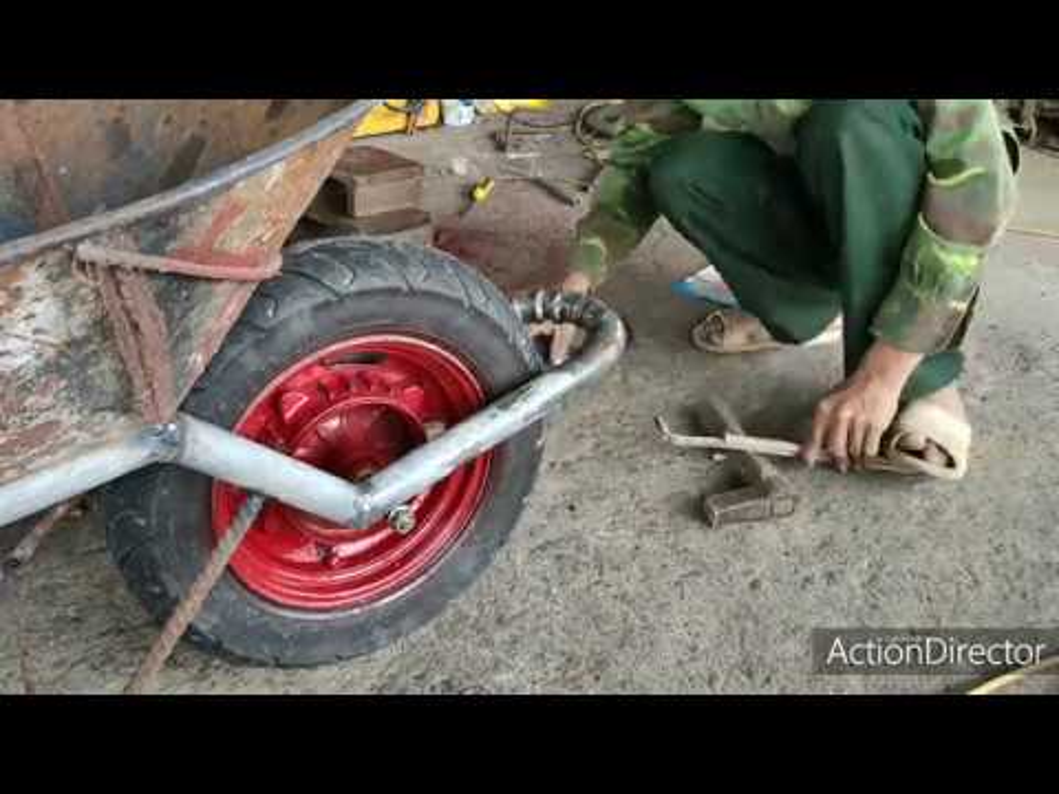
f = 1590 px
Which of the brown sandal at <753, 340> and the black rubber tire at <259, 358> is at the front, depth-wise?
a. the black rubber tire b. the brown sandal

a.

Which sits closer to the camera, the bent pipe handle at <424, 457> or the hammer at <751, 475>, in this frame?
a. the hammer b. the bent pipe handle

b.

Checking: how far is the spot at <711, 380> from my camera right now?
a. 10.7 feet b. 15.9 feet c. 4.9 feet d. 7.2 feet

d.

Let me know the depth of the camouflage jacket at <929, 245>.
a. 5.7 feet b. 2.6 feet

a.

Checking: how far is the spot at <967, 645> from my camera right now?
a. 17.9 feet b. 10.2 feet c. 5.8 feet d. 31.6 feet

c.

